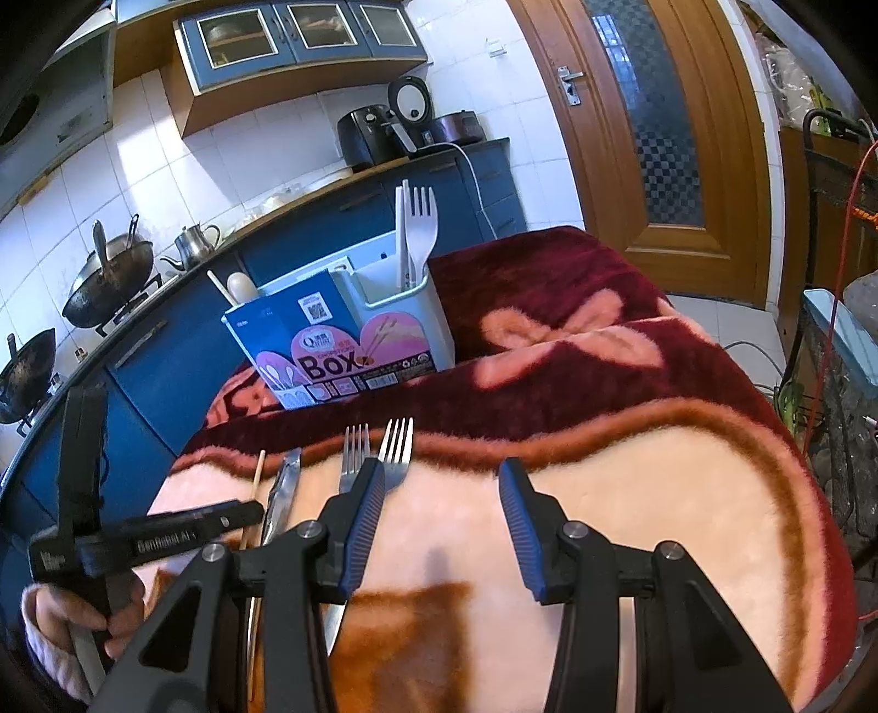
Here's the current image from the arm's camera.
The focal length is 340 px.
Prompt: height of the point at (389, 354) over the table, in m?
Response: 0.027

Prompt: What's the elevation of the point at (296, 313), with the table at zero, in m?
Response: 0.089

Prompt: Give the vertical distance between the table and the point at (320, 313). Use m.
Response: 0.081

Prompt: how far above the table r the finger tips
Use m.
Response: 0.048

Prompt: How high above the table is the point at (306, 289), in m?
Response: 0.103

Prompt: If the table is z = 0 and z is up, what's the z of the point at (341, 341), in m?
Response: 0.054

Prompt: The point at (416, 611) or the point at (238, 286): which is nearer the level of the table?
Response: point at (416, 611)

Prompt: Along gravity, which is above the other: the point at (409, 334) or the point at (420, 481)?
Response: point at (409, 334)

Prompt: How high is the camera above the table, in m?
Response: 0.150

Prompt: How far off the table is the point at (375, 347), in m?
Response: 0.037

